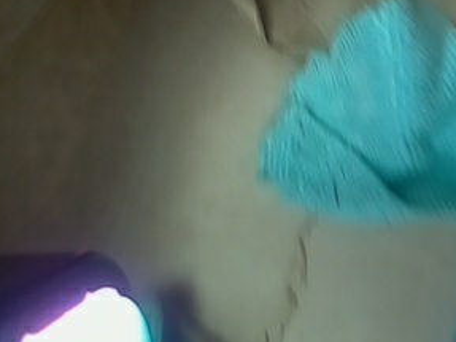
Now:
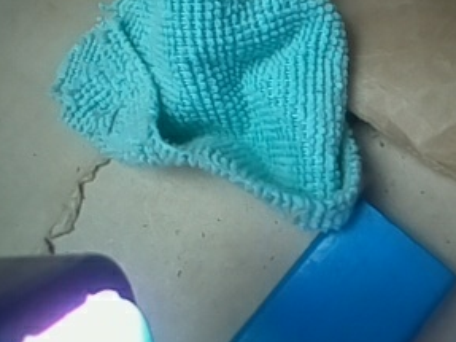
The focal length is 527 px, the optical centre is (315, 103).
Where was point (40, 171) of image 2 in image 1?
[264, 240]
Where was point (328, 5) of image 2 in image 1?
out of view
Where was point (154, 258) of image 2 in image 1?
[386, 285]
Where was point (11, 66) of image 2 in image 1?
[203, 160]
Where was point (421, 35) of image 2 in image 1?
out of view
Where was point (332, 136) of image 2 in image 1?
out of view
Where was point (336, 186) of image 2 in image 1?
out of view
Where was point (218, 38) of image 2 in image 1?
[420, 118]
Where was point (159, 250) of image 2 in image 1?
[388, 278]
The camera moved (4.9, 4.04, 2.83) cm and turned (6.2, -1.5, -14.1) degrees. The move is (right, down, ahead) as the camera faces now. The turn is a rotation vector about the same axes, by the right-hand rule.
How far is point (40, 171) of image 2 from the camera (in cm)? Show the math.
Match in image 1: (264, 240)
Lens distortion: too large to triangulate
Estimated depth ≈ 13.9 cm
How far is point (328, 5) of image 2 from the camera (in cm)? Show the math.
Match in image 1: out of view, so can't triangulate
Estimated depth ≈ 11.9 cm
